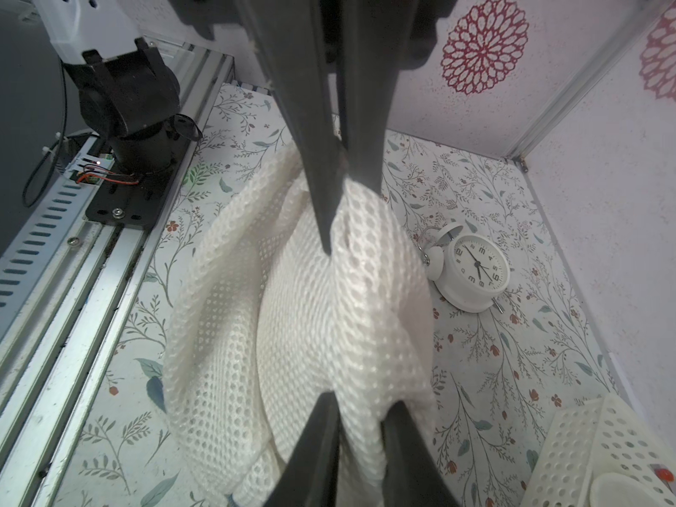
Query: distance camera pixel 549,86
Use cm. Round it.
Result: 61
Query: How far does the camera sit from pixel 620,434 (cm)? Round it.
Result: 34
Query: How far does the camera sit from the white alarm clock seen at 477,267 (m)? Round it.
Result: 0.43
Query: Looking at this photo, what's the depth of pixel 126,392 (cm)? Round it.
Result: 30
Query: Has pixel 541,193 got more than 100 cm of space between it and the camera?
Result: no
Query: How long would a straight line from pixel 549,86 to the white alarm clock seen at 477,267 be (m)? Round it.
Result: 0.50
